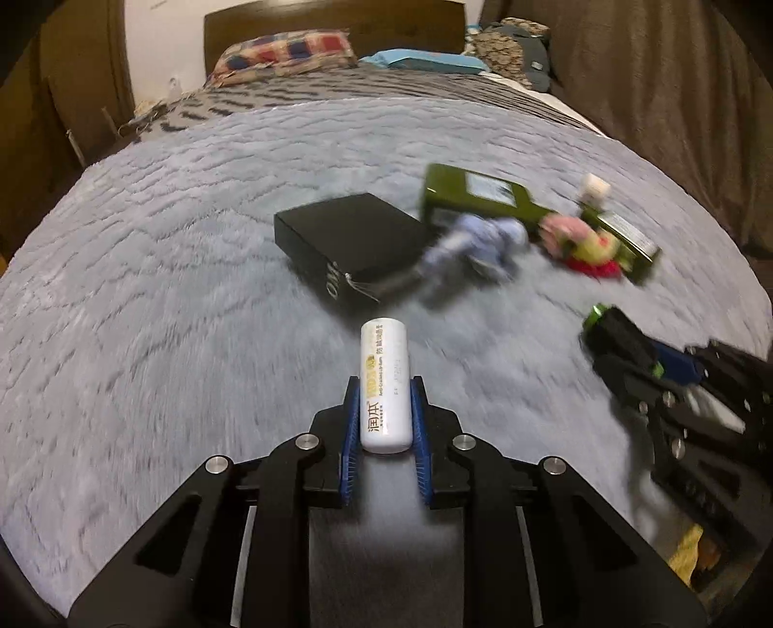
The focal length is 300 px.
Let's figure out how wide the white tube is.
1.8cm

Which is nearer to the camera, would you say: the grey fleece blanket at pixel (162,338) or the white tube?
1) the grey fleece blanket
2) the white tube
2

